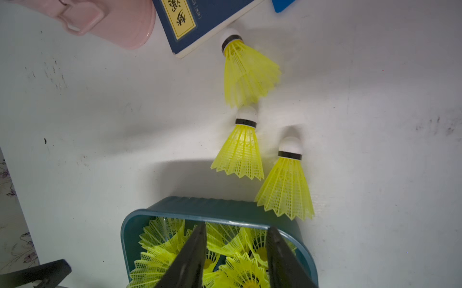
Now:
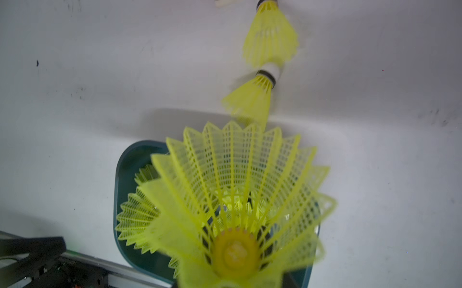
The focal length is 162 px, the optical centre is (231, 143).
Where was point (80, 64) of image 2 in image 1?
[78, 134]
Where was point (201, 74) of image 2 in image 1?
[182, 125]
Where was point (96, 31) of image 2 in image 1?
[83, 103]
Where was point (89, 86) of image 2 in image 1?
[89, 153]
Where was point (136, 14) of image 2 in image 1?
[112, 80]
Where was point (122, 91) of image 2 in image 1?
[117, 153]
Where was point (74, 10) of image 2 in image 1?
[62, 87]
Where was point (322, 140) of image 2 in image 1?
[317, 172]
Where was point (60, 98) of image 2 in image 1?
[69, 167]
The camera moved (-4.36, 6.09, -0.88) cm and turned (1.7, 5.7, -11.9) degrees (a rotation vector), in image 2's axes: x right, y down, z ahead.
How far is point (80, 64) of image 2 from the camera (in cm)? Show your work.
In image 1: (78, 134)
Lens distortion: small, but non-square pixels can throw off triangulation
Estimated depth ~ 28.3 cm
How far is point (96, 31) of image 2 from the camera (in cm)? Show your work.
In image 1: (83, 103)
Lens distortion: small, but non-square pixels can throw off triangulation
Estimated depth ~ 27.1 cm
